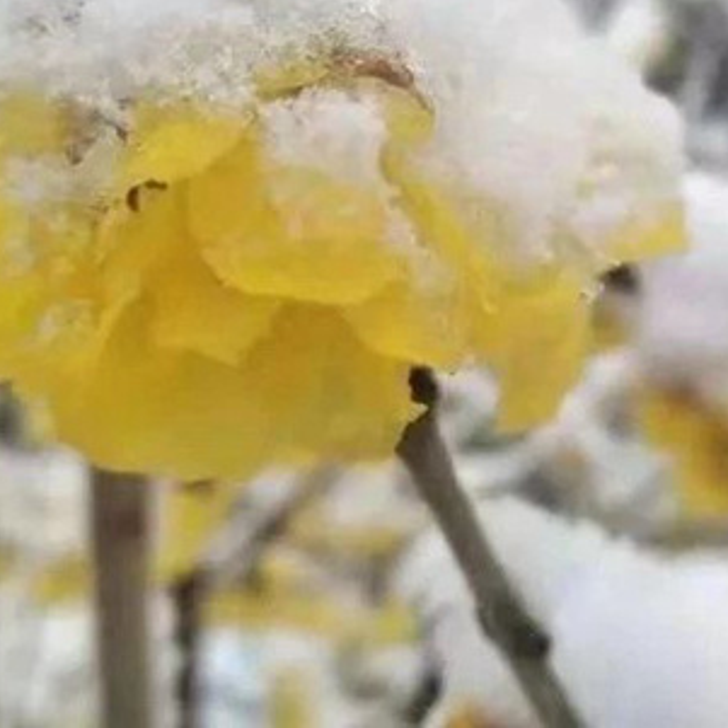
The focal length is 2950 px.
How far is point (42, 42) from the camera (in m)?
0.144
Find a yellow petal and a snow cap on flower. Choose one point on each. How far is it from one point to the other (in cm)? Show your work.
Yellow petal: pixel (233, 402), depth ≈ 14.6 cm
Snow cap on flower: pixel (264, 175), depth ≈ 13.9 cm
Gap in the image plane ≈ 1.1 cm
Depth gap = 14.6 - 13.9 = 0.7 cm
Distance = sqrt(gap in the image plane^2 + depth gap^2) = sqrt(1.1^2 + 0.7^2) = 1.3 cm
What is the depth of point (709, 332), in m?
0.290
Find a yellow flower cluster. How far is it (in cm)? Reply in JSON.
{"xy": [230, 284], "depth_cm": 14.1}
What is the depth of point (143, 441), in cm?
14.4
